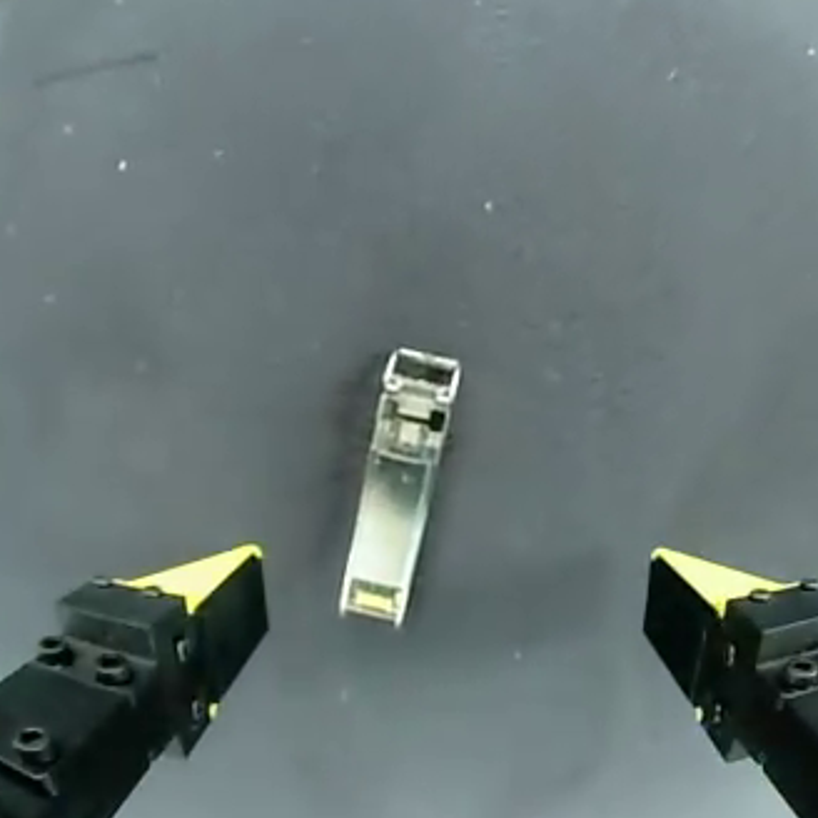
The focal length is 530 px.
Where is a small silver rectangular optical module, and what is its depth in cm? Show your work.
Position in the image: (417, 382)
Endpoints: (364, 479), (433, 493)
Apparent size = √((433 − 364)² + (493 − 479)²) = 70 px
Real size ≈ 1.4 cm
Depth = focal length × real size ÷ apparent size = 530 × 1.4 ÷ 70 = 10.6 cm
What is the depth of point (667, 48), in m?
0.104
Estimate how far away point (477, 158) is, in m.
0.105
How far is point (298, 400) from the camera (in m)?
0.107
